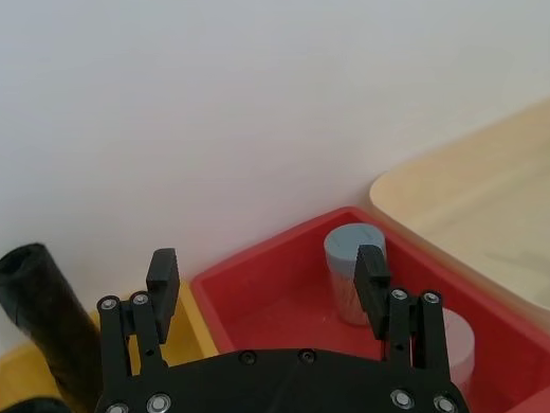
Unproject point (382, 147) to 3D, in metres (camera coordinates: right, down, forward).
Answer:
(0.112, -0.061, 0.443)

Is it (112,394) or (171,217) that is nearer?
(112,394)

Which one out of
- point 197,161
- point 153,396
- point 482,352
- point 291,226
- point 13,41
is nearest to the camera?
point 153,396

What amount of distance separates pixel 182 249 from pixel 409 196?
26.0cm

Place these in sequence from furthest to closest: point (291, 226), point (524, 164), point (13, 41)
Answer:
point (524, 164) → point (291, 226) → point (13, 41)

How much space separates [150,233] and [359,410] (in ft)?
0.93

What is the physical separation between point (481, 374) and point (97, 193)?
0.32 meters

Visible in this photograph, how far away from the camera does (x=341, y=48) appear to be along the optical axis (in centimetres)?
38.3

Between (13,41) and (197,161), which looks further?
(197,161)

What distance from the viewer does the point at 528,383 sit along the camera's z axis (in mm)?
271

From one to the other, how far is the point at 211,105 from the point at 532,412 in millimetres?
295

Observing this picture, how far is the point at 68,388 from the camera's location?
0.34 metres

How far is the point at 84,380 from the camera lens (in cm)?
33.6

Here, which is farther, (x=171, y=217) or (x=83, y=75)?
(x=171, y=217)

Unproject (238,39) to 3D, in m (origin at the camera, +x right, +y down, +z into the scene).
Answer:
(-0.029, -0.133, 0.335)

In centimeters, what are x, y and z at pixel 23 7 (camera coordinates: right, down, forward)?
(-16.1, -12.7, 26.1)

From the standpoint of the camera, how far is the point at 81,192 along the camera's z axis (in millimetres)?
315

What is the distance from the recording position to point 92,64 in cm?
29.1

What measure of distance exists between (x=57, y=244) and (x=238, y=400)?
273mm

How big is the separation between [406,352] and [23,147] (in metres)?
0.28

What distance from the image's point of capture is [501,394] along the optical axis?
293 mm

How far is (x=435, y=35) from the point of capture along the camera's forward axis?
1.390 ft

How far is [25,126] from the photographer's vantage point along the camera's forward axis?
0.28 m
